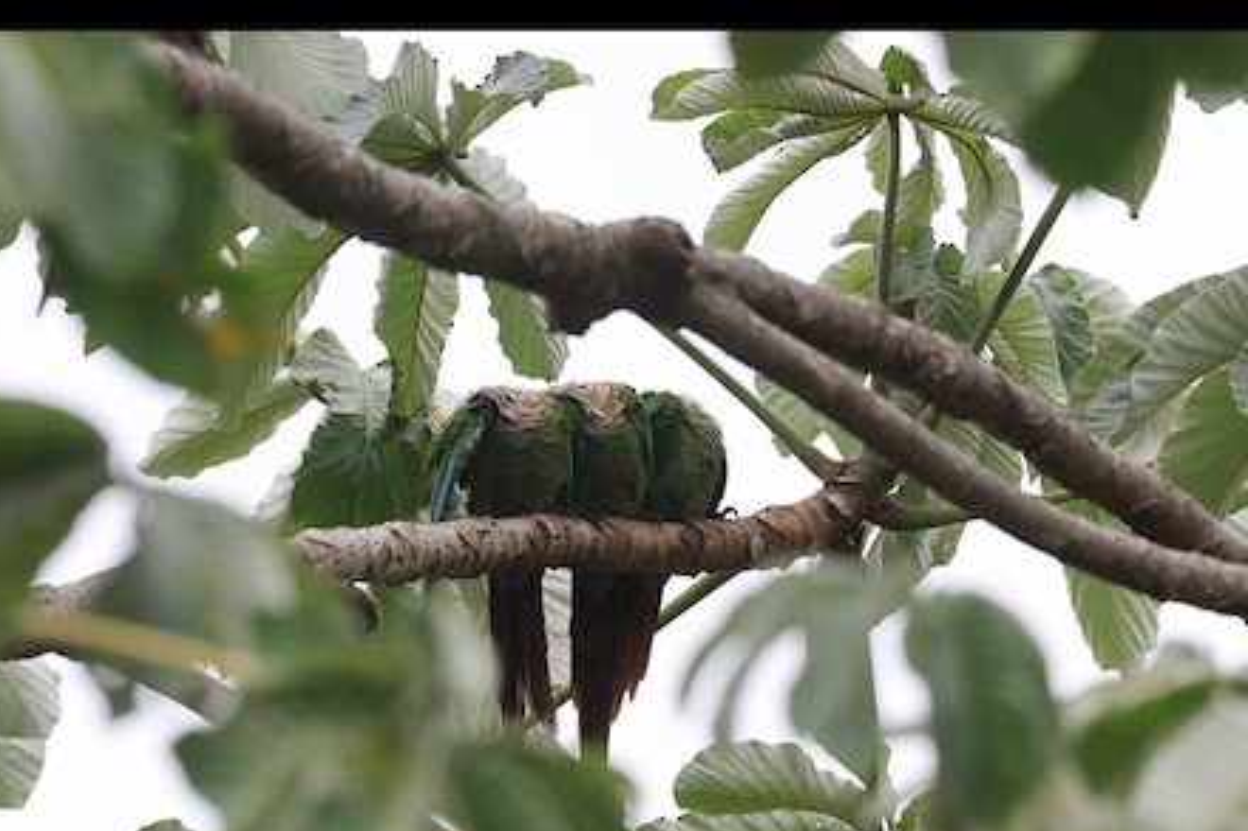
- Note to self: check how much farther the perched parakeet located at column 594, row 588 is from the camera than the spot at pixel column 279, row 137.
- About 0.93 m.
- Taking 1 m as the threshold, is the thick branch located at column 330, row 557 beyond it from the camera? Reply YES or NO.
- YES
- Let me check the distance from the perched parakeet located at column 594, row 588 to the thick branch located at column 330, row 557.
- It's about 0.56 m.
- Find the distance between the green parakeet located at column 509, row 483 and the camera.
- The green parakeet located at column 509, row 483 sits about 2.30 m away.
